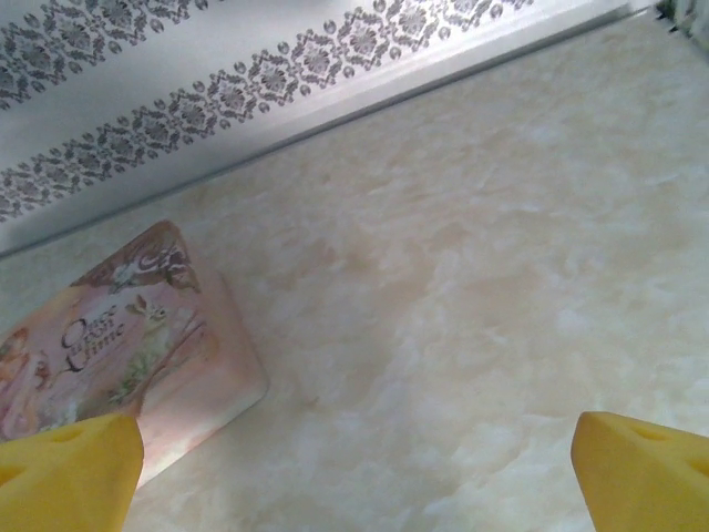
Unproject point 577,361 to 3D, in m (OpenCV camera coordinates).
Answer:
(0.144, 0.059, 0.280)

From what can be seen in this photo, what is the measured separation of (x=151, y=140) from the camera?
591mm

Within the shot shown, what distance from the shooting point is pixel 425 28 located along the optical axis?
498 mm

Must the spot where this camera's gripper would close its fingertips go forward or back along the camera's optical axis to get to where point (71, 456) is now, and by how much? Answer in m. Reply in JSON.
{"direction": "back", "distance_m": 0.021}

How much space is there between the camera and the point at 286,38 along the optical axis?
1.642 ft

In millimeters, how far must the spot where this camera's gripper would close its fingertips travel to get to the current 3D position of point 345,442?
231

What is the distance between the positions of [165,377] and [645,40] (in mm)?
533

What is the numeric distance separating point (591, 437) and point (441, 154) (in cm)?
39.1

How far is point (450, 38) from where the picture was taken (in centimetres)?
50.6

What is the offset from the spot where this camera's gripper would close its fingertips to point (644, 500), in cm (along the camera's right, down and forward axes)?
(4.8, 0.3, -2.0)

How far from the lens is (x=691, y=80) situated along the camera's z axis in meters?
0.379

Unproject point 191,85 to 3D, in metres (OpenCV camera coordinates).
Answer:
(-0.203, -0.229, 0.537)

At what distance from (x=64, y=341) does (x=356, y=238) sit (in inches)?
10.44

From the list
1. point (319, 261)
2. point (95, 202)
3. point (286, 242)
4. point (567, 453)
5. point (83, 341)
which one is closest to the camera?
point (567, 453)

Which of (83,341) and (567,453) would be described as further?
(83,341)

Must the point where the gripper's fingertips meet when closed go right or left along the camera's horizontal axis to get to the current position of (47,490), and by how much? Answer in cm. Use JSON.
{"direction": "left", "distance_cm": 4.8}

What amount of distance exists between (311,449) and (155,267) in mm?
198

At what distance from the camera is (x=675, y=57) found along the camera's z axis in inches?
15.83

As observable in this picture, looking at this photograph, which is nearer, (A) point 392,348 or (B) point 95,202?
(A) point 392,348

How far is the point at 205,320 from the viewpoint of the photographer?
0.308m

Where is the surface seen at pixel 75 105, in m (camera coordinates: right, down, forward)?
(-0.355, -0.210, 0.549)

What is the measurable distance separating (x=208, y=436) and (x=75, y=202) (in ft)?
1.643

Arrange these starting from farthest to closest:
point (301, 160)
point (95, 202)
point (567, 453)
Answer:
point (95, 202)
point (301, 160)
point (567, 453)

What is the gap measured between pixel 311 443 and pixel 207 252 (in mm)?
271

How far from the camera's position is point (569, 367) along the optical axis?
11.01 inches

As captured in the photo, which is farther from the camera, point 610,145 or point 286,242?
point 286,242

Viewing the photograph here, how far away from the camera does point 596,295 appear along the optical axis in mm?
300
